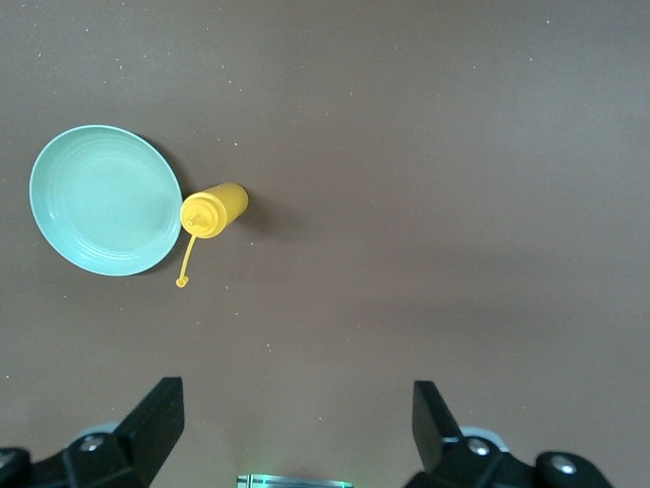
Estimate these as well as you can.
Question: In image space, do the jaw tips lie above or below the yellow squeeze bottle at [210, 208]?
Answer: below

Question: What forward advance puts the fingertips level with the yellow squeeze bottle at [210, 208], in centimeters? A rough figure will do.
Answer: 23

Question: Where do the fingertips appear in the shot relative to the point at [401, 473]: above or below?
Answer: above

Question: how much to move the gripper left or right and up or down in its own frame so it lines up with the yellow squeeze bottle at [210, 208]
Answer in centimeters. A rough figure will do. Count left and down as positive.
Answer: [10, -7]

